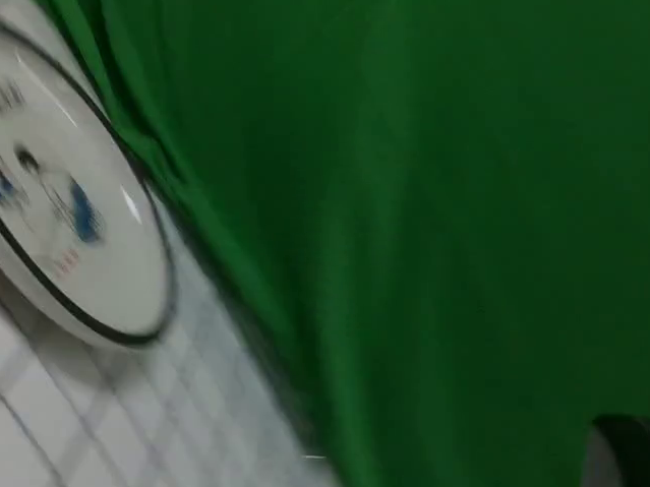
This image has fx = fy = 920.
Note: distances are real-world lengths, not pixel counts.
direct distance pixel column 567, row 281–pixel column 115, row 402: 36 centimeters
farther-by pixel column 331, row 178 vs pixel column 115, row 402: 22 centimeters
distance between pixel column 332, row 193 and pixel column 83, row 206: 21 centimeters
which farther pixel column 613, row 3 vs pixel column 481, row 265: pixel column 481, row 265
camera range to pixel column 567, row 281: 65 centimeters
